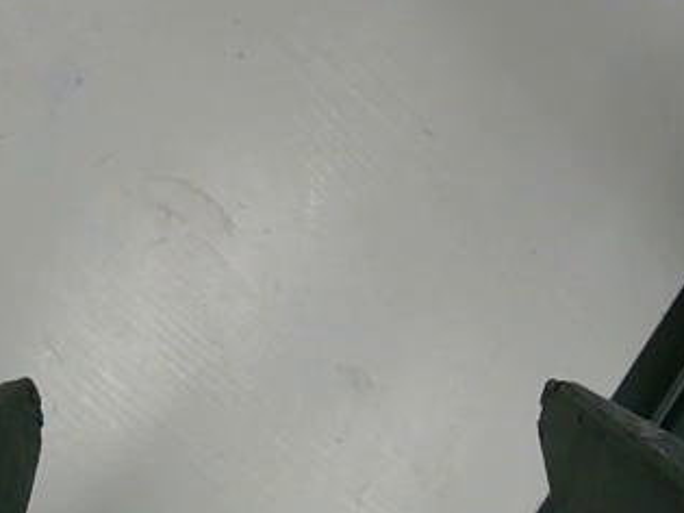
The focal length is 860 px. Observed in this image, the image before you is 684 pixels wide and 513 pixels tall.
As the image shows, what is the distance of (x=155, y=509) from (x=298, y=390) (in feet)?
0.27

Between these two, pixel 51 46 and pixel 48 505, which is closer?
pixel 48 505

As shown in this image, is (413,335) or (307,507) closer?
(307,507)

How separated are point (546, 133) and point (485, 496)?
194 mm

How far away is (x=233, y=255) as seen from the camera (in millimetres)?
384

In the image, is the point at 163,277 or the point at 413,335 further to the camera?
the point at 413,335

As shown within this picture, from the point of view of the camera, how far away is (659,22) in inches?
20.25

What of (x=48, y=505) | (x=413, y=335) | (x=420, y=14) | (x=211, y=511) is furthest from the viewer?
(x=420, y=14)

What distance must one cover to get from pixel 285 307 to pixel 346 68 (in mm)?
124

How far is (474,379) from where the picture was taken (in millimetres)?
421

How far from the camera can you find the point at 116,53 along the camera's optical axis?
37.9 cm

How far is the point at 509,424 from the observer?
42.4 centimetres

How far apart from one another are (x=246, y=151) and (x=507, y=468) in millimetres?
199

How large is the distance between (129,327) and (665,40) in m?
0.36

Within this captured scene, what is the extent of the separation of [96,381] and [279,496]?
0.311 feet

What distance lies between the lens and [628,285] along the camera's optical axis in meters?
0.47

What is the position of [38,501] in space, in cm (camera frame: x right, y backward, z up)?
(-12.2, -33.1, -9.8)

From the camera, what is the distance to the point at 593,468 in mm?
122

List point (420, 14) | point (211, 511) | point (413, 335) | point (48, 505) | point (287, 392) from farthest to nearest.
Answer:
point (420, 14), point (413, 335), point (287, 392), point (211, 511), point (48, 505)

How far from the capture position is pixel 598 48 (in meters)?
0.49

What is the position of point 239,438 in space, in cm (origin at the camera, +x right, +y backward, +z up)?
(-4.5, -36.9, -8.0)

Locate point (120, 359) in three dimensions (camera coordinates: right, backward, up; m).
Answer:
(-0.094, -0.355, -0.044)

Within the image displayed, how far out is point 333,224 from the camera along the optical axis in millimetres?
406
